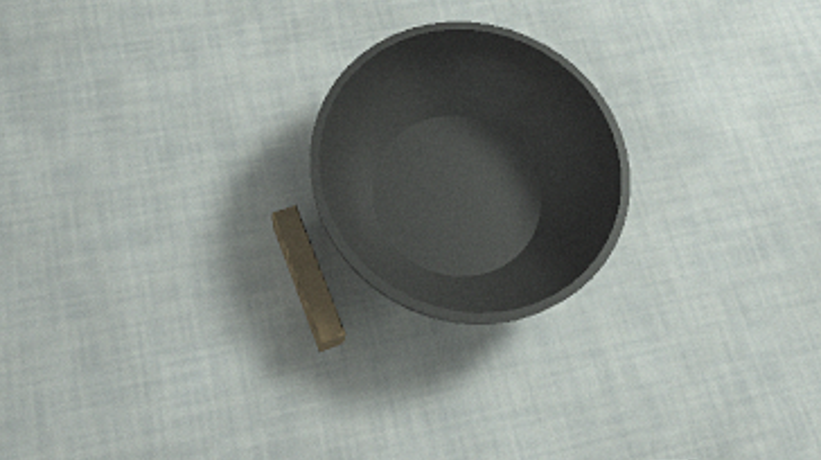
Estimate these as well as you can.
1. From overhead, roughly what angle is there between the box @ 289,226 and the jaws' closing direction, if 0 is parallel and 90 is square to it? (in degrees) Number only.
69
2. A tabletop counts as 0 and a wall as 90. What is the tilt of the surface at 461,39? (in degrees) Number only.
75
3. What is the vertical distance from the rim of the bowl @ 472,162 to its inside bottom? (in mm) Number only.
33
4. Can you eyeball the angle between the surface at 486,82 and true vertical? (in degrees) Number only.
42
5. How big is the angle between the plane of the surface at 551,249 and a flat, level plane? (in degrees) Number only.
42
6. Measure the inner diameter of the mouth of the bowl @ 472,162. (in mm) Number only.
115
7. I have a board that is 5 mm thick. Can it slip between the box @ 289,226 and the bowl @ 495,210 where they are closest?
Yep.
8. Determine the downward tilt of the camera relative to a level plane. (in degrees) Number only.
71
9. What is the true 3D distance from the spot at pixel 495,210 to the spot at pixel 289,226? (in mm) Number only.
86
